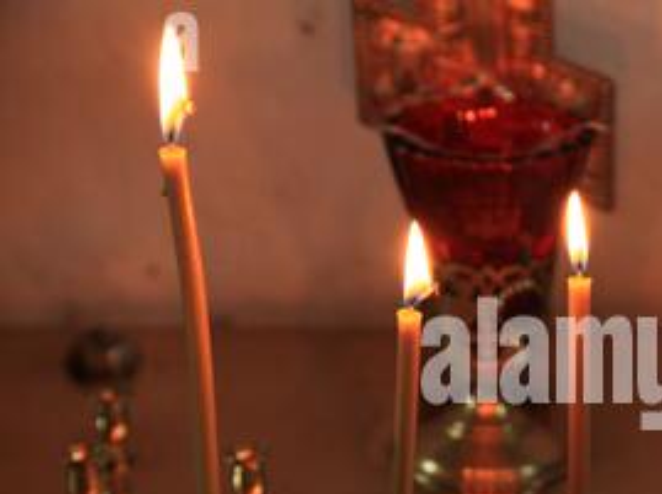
the brass lamp base at x=488, y=455 depth beyond the lit candle at x=193, y=310	0.21 metres
viewer distance to the spot at x=490, y=3	1.41 metres
depth of the spot at x=308, y=160	1.45 metres
